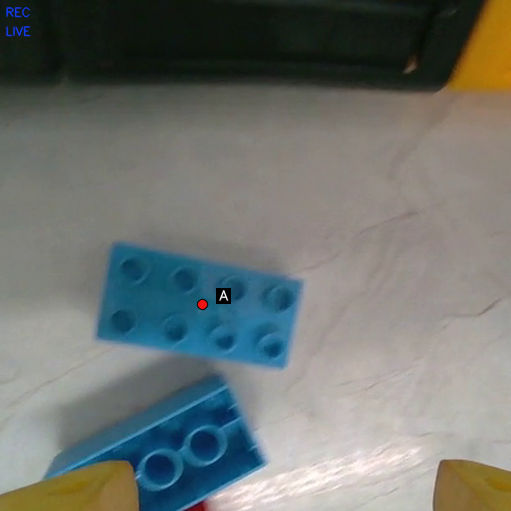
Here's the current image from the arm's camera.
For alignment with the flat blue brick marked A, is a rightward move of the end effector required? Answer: No.
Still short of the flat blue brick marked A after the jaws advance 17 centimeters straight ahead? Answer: No.
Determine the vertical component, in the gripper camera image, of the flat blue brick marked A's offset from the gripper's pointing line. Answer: Looks like 0.1 centimeters up.
